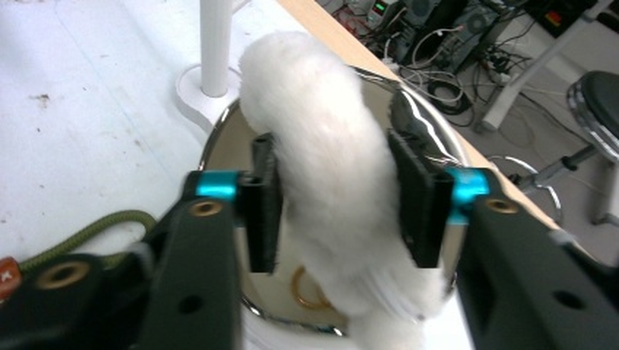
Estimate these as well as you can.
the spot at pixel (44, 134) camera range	21 cm
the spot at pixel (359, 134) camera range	10 cm
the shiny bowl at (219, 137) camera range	15 cm
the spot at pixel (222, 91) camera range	25 cm
